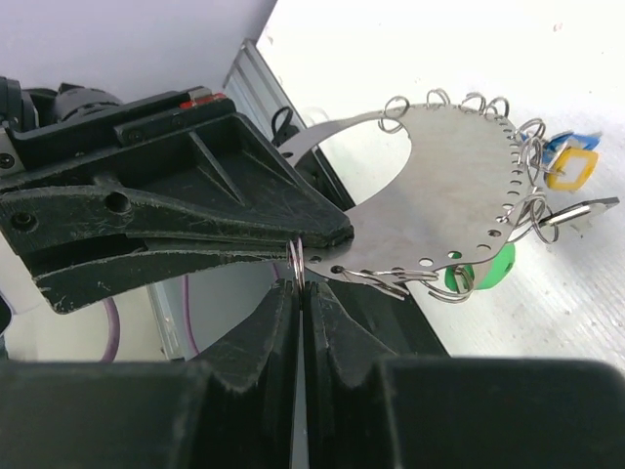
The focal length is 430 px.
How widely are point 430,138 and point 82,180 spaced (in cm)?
15.4

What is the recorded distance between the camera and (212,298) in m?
0.73

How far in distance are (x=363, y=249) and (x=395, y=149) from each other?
314 mm

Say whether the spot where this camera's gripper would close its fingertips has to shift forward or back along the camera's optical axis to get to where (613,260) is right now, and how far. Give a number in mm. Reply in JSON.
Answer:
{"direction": "forward", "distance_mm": 139}

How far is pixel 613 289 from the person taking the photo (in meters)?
0.29

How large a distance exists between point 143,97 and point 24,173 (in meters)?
0.54

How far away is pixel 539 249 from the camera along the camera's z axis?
0.33m

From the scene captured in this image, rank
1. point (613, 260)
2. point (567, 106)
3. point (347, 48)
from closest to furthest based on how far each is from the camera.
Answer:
1. point (613, 260)
2. point (567, 106)
3. point (347, 48)

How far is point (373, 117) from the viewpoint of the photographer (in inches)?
9.77

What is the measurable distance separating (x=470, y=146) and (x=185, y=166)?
0.419 ft

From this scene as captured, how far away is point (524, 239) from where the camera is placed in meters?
0.34

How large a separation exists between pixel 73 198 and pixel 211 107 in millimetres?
67

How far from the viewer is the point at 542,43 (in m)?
0.33

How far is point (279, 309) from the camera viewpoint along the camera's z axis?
0.11 m

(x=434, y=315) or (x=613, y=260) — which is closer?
(x=613, y=260)

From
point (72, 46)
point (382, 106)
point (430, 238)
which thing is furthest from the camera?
point (72, 46)

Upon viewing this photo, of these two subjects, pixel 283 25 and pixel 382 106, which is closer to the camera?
pixel 382 106

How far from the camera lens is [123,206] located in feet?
0.50

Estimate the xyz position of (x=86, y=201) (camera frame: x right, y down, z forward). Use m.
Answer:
(-0.079, -0.011, 0.147)

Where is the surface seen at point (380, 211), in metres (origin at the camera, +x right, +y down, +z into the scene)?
(0.025, -0.008, 0.158)

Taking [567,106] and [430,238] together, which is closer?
[430,238]

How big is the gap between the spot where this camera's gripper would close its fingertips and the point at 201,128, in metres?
0.08

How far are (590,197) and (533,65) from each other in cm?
11.3

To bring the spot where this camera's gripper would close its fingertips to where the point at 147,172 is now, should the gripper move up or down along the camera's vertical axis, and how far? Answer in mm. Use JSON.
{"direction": "up", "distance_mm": 43}

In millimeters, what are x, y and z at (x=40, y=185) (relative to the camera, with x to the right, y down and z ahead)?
(-98, -18, 151)

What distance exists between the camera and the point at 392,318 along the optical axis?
0.43 metres

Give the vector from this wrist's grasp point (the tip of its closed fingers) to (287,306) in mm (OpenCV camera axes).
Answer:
(-3, 1, -36)
